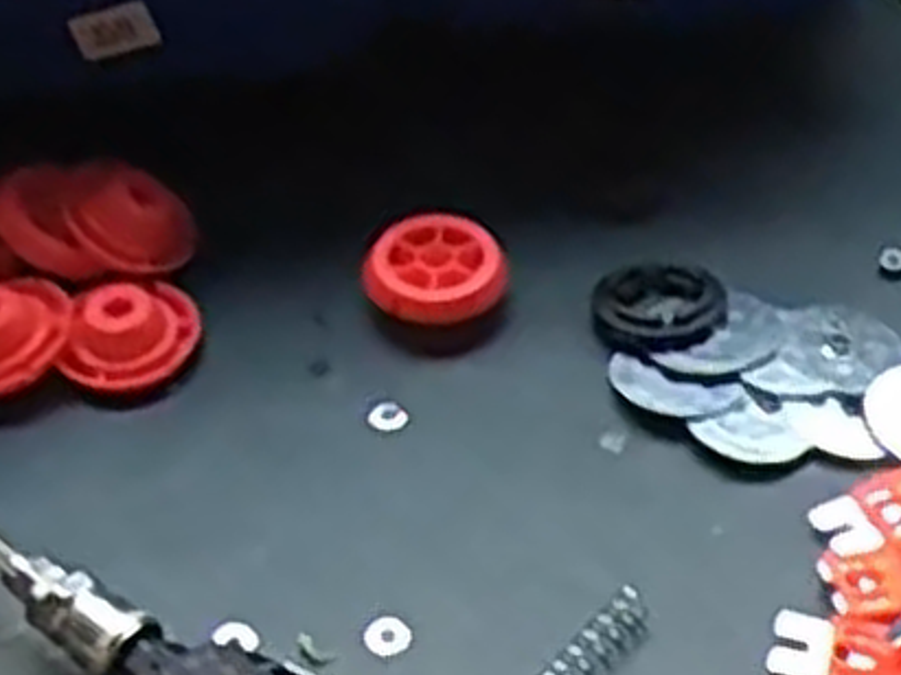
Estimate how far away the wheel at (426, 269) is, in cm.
59.2
